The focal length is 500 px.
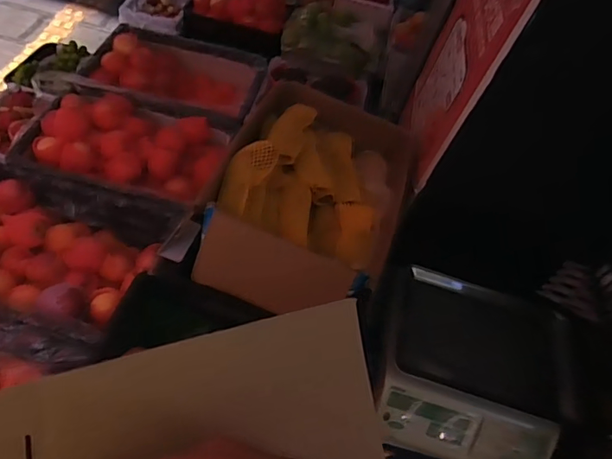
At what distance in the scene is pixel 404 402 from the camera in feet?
2.966

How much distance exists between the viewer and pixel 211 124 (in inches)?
53.13

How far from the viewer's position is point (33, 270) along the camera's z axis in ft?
3.297

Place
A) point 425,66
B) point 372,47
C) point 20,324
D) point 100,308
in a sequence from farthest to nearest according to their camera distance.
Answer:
1. point 372,47
2. point 425,66
3. point 100,308
4. point 20,324

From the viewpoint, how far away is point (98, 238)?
1078mm

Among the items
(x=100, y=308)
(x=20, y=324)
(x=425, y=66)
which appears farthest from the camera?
(x=425, y=66)

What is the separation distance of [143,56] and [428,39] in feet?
2.686

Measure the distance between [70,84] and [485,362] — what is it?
1.233 meters

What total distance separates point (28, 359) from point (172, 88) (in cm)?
94.2

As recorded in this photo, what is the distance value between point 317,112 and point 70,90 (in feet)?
2.261

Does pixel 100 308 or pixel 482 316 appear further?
pixel 482 316

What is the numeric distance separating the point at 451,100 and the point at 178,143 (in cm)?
67.9

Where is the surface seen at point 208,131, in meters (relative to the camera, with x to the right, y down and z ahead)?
(-0.266, -0.267, 1.339)

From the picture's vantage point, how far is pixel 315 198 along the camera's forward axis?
3.292 feet

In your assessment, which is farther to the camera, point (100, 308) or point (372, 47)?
point (372, 47)

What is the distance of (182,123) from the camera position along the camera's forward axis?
1.317 m

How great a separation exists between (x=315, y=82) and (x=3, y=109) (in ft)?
3.450

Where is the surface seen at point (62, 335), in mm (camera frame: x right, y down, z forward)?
(-446, 194, 878)

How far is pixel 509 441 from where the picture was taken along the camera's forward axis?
3.025ft

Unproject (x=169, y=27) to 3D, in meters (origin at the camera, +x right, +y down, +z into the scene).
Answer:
(-0.664, -0.986, 2.382)

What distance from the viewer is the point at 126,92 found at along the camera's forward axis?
1.329 meters

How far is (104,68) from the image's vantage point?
1.388 metres

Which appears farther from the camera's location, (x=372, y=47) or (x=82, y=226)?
(x=372, y=47)
